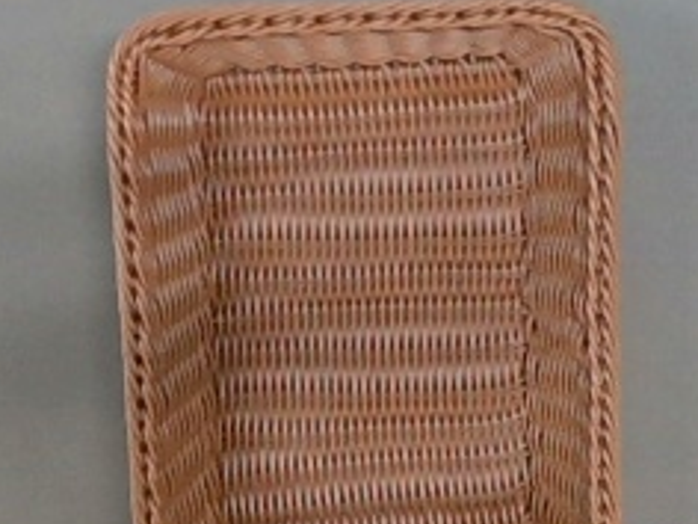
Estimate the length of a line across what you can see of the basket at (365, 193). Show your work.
True span ~ 24.0 cm
Edge pixels: (125, 346), (613, 327)
Span in pixels = sqrt((613 - 125)**2 + (346 - 327)**2) = 488 px
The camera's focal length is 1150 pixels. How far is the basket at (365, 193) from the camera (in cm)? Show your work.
Depth = focal length * true span / span in pixels = 1150 * 24.0 / 488 = 56.6 cm
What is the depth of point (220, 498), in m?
0.62
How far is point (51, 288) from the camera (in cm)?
62.0
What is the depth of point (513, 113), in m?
0.60
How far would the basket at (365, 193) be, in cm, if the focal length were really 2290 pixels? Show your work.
Depth = focal length * true span / span in pixels = 2290 * 24.0 / 488 = 112.6 cm
